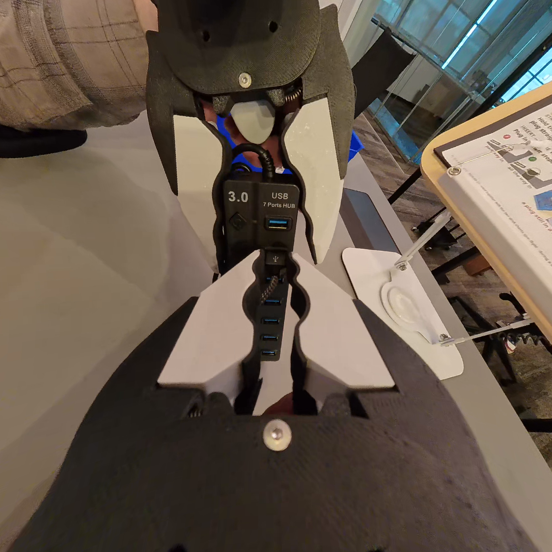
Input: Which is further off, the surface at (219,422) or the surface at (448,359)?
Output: the surface at (448,359)
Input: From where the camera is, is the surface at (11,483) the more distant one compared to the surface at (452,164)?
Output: no
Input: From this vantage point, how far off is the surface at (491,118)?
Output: approximately 28.6cm
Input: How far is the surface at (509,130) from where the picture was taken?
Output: approximately 27.1cm
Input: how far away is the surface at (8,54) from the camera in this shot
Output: approximately 18.6cm
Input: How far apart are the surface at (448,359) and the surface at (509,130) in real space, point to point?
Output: approximately 31.1cm
